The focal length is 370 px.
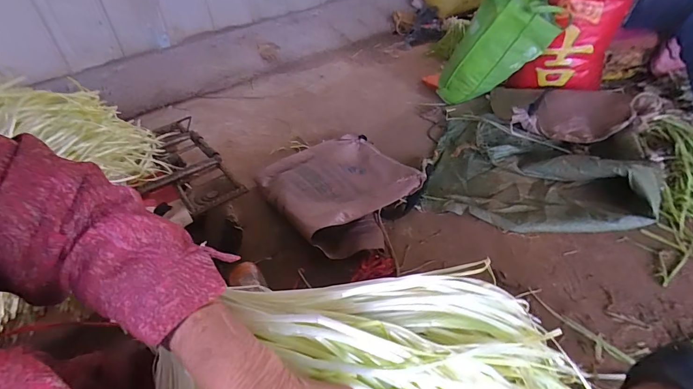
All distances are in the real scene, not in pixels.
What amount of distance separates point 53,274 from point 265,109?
4.163 ft

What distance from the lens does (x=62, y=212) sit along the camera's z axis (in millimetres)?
227

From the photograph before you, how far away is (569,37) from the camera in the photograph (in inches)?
43.07

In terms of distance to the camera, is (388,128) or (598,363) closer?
(598,363)

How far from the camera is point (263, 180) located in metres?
1.017

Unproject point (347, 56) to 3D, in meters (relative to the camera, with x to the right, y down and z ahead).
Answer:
(0.002, -0.641, 1.707)

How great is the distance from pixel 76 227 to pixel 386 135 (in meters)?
1.014

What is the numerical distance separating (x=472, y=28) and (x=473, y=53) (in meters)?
0.080

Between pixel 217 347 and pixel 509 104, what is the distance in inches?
48.94

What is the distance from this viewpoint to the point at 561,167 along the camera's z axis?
2.911 feet

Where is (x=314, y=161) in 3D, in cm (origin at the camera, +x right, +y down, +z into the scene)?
(-8.9, -9.2, 102.8)

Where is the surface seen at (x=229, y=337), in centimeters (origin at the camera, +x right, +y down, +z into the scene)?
(-7.4, 9.0, 23.3)

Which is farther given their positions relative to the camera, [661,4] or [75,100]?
[661,4]

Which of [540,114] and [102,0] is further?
[102,0]

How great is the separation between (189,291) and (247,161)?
988 millimetres

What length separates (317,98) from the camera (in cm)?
148.8

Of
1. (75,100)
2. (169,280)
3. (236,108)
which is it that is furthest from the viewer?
(236,108)

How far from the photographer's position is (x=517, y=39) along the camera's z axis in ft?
3.620

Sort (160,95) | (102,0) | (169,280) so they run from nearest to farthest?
1. (169,280)
2. (160,95)
3. (102,0)

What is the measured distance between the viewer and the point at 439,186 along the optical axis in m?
0.949

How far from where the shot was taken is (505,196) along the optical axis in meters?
0.906

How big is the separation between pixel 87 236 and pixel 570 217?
0.868 m

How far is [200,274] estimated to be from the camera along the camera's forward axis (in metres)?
0.249
